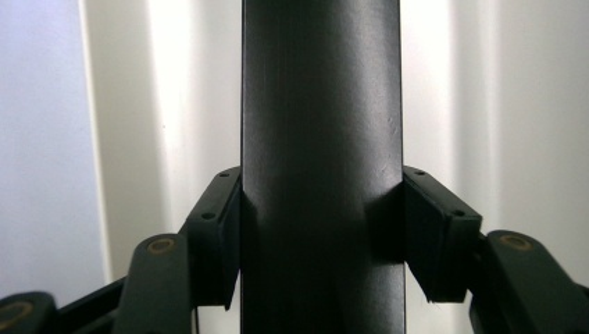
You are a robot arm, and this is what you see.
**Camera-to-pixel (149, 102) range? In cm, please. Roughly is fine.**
Maybe 15 centimetres.

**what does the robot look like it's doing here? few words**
gripping a black object

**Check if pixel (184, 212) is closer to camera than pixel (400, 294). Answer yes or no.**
No.

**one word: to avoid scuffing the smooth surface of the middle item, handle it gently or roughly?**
gently

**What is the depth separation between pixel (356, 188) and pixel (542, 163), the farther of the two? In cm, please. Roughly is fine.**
Approximately 8 centimetres.

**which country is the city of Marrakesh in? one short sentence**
Marrakesh is in Morocco.

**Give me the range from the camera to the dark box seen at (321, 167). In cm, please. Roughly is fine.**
8 centimetres, roughly.

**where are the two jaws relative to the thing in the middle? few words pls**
one on either side

